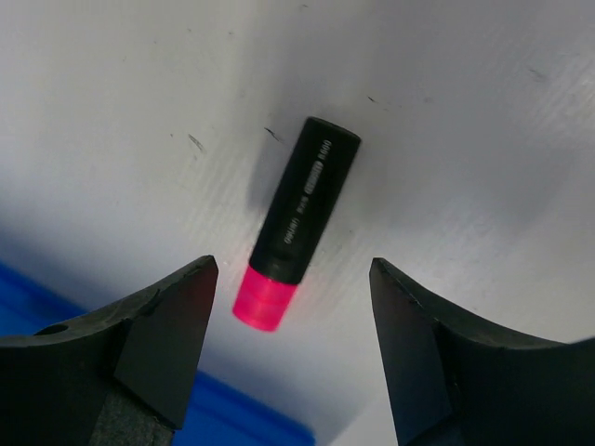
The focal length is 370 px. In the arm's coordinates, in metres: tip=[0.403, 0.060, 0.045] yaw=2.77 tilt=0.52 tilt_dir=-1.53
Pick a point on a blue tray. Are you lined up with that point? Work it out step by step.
Blue tray: at (221, 415)
Where the gripper would land: (299, 251)
Offset right in the image ≈ -0.046 m
Offset up in the image ≈ -0.111 m
Image right, in the arm's axes = (cos(yaw), sin(yaw)) = (cos(2.77), sin(2.77)) = (-0.932, 0.363)
Image up, in the arm's axes = (-sin(yaw), cos(yaw)) = (-0.363, -0.932)
Move = offset right * image right + offset up * image up = -0.046 * (-0.932, 0.363) + (-0.111) * (-0.363, -0.932) = (0.083, 0.087) m
Target = tip + move = (0.403, 0.060) + (0.083, 0.087) = (0.486, 0.147) m
Distance to move = sqrt(0.083^2 + 0.087^2) = 0.120 m
Lined up (within 0.02 m)? 0.120 >= 0.02, so no
